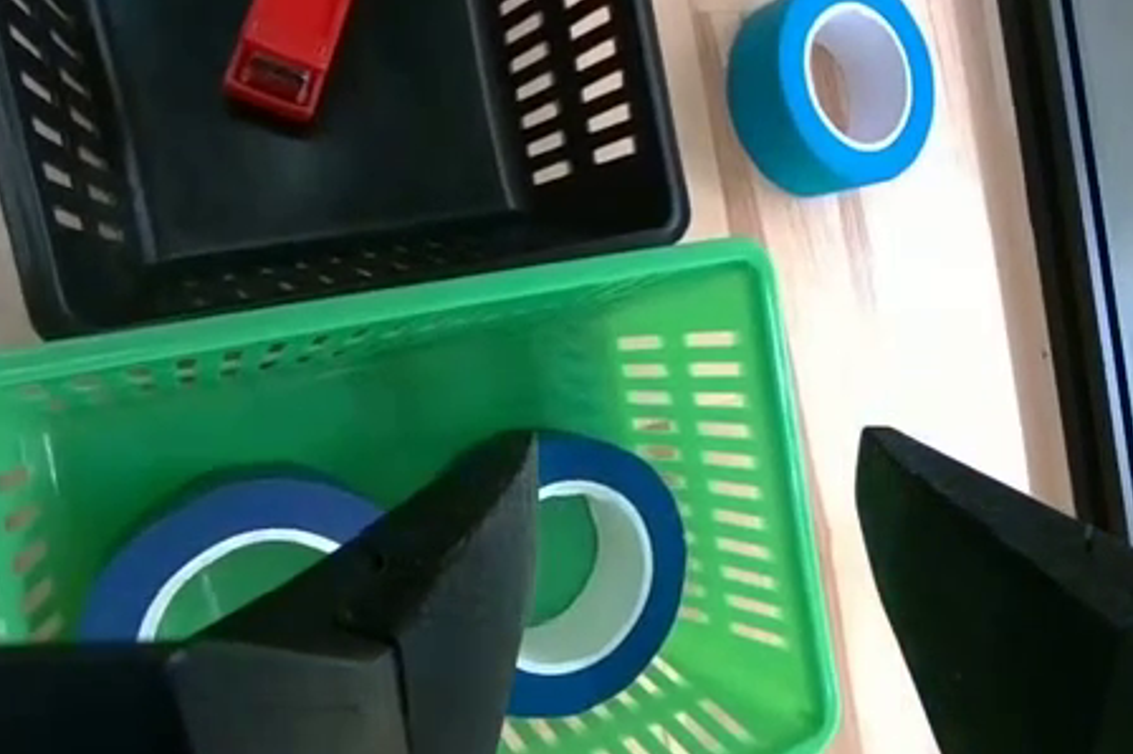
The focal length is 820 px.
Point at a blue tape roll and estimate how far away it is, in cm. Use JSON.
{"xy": [845, 16], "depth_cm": 23.8}
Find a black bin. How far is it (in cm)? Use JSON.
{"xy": [484, 155], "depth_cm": 20.0}
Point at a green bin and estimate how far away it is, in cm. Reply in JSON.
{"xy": [6, 456], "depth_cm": 13.9}
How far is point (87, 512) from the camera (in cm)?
15.8
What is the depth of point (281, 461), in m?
0.175
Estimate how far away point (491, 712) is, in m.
0.083
